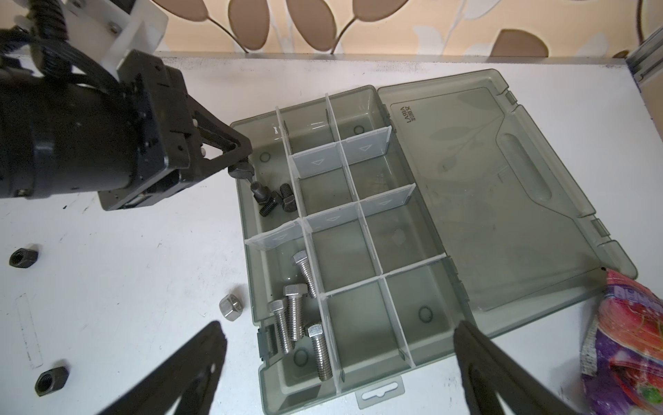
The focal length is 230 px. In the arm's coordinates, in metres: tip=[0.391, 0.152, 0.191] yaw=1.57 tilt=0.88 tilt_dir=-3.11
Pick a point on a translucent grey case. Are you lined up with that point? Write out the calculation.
Translucent grey case: pixel (483, 201)
Where the gripper would land if lowered straight down: (343, 319)
Offset right in the picture ≈ 0.181 m
Offset up in the picture ≈ 0.127 m
Picture right, in the arm's axes = (cos(yaw), sin(yaw)) = (cos(1.57), sin(1.57)) = (0.001, 1.000)
Picture up, in the arm's axes = (-sin(yaw), cos(yaw)) = (-1.000, 0.001)
Move = offset right × picture right + offset up × picture up = 0.181 × (0.001, 1.000) + 0.127 × (-1.000, 0.001) = (-0.127, 0.181) m
New position = tip + move = (0.391, 0.152) + (-0.127, 0.181) = (0.264, 0.333) m
Length of the move = √((-0.127)² + 0.181²) = 0.221 m
Lined up (within 0.02 m)? 0.221 ≥ 0.02, so no
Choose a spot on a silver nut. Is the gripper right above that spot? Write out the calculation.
Silver nut: pixel (231, 305)
Where the gripper would land if lowered straight down: (343, 319)
Offset right in the picture ≈ -0.119 m
Offset up in the picture ≈ 0.014 m
Picture right, in the arm's axes = (cos(yaw), sin(yaw)) = (cos(1.57), sin(1.57)) = (0.001, 1.000)
Picture up, in the arm's axes = (-sin(yaw), cos(yaw)) = (-1.000, 0.001)
Move = offset right × picture right + offset up × picture up = -0.119 × (0.001, 1.000) + 0.014 × (-1.000, 0.001) = (-0.014, -0.119) m
New position = tip + move = (0.391, 0.152) + (-0.014, -0.119) = (0.377, 0.033) m
Length of the move = √((-0.014)² + (-0.119)²) = 0.120 m
Lined up (within 0.02 m)? 0.120 ≥ 0.02, so no
